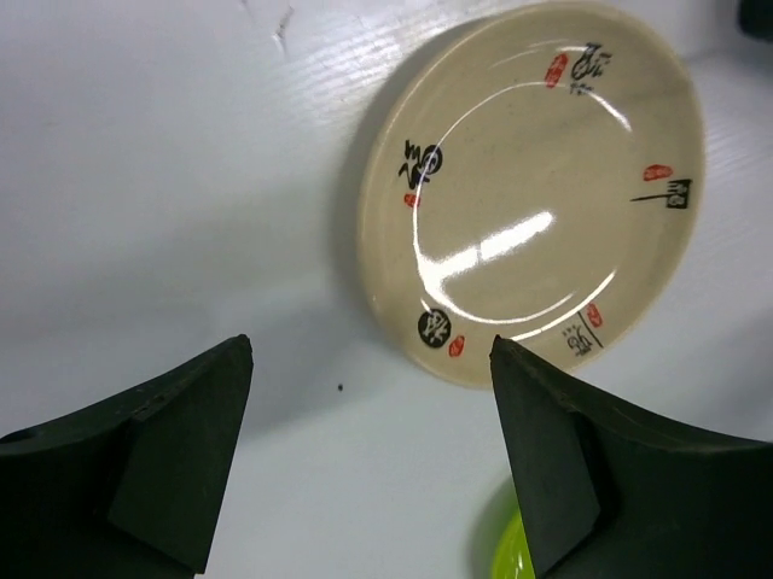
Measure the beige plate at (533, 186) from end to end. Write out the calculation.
Physical size ≈ 14.9 cm
Opposite edges: (392, 333), (672, 54)
Apparent size = √((672 - 392)² + (333 - 54)²) = 395 px
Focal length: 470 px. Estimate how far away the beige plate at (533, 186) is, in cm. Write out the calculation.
Distance = focal length · physical size / apparent size = 470 · 14.9 / 395 = 17.7 cm
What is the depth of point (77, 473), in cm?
6.9
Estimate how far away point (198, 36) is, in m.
0.143
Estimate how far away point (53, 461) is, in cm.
6.4
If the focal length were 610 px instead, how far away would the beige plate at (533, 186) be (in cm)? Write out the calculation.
Distance = focal length · physical size / apparent size = 610 · 14.9 / 395 = 23.0 cm
